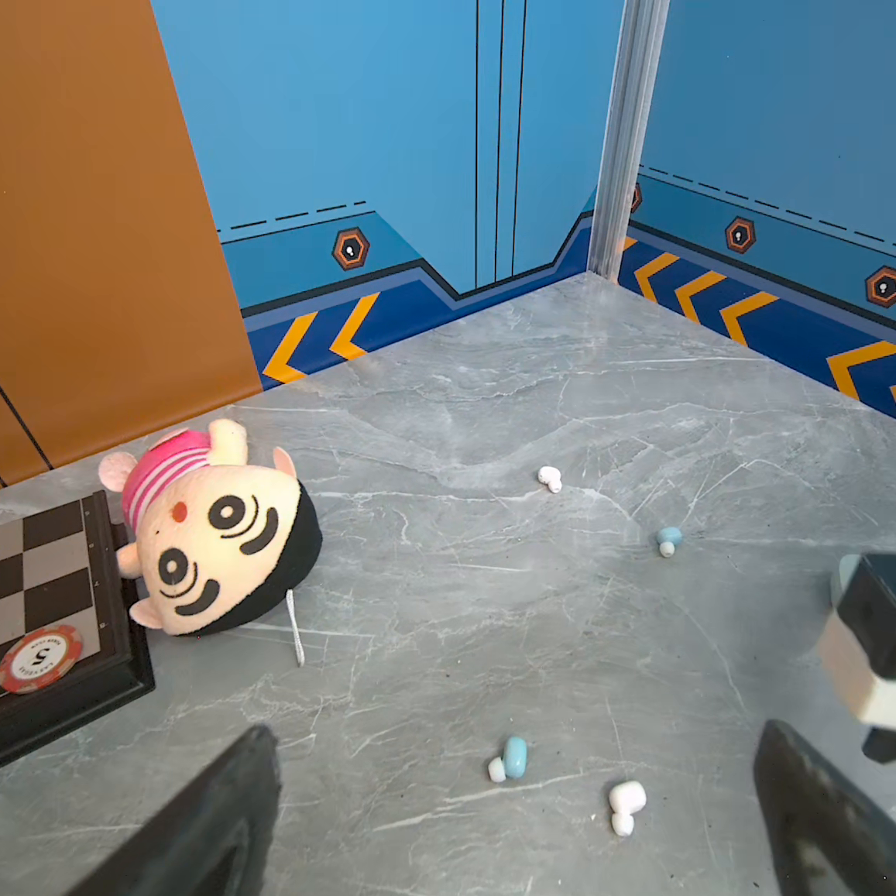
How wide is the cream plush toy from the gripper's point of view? About 13.9 centimeters across.
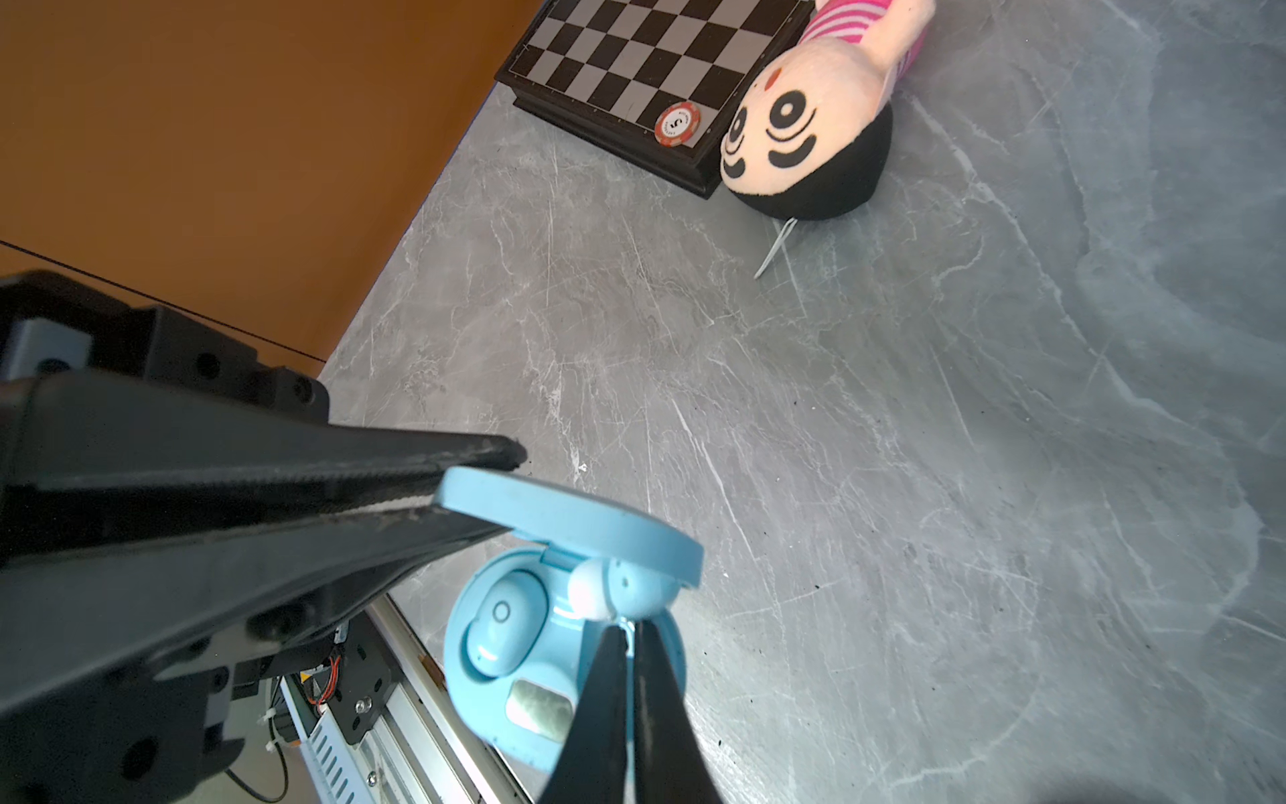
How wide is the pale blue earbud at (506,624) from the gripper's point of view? About 1.5 centimeters across.
